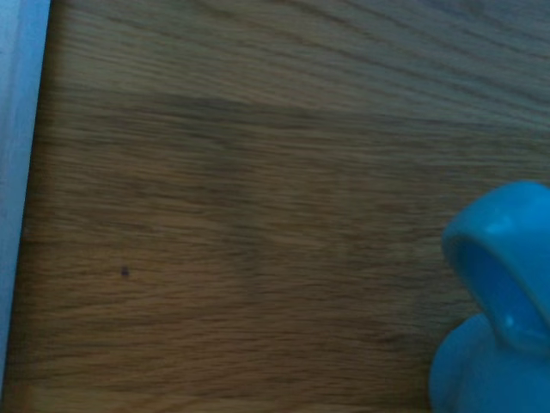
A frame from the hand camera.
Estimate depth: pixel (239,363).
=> Around 177 mm
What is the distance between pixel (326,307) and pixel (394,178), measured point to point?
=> Around 52 mm
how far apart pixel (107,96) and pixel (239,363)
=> Around 102 mm
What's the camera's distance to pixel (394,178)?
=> Around 185 mm
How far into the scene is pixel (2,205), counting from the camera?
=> Around 166 mm
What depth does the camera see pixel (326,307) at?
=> Around 180 mm
